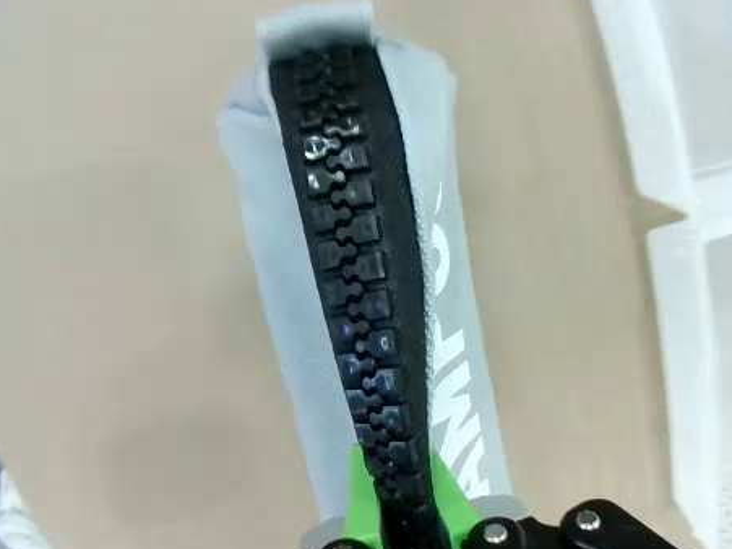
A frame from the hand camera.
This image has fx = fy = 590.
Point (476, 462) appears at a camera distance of 19.1 cm.
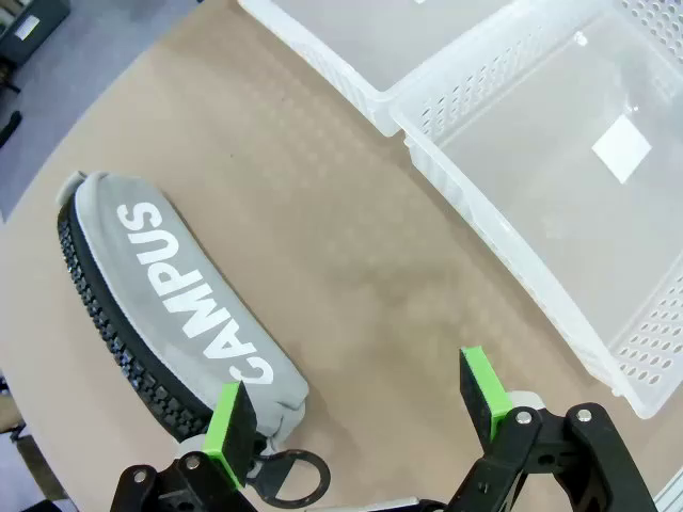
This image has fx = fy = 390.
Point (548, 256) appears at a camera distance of 22.8 cm.
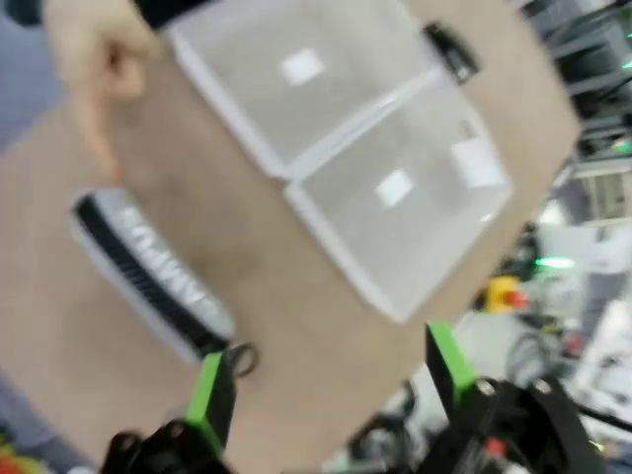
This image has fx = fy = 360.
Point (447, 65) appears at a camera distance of 53.6 cm.
